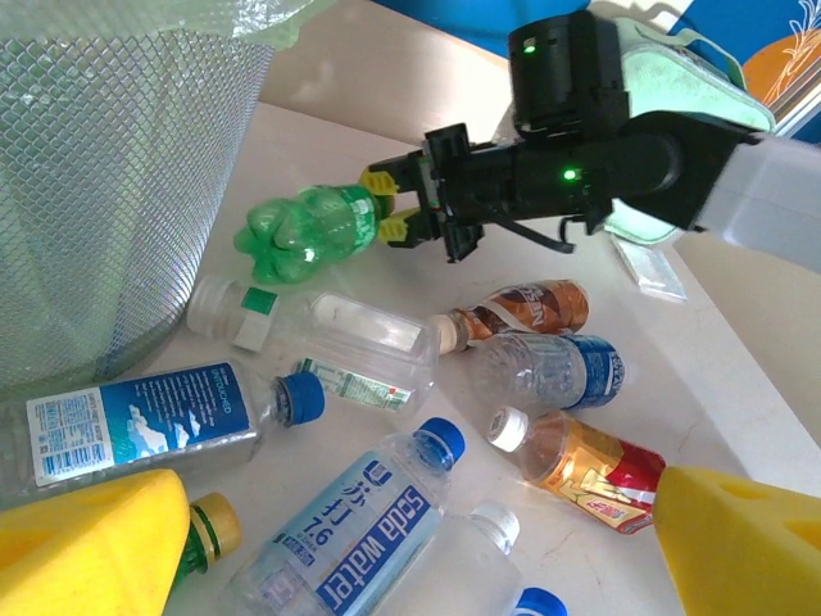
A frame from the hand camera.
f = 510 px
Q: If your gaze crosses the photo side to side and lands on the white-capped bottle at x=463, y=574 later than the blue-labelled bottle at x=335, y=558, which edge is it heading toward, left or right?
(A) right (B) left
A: A
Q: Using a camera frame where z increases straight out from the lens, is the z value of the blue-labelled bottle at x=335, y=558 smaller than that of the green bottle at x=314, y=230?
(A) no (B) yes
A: B
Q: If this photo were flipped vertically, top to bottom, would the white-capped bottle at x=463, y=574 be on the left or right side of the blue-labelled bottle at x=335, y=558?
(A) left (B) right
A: B
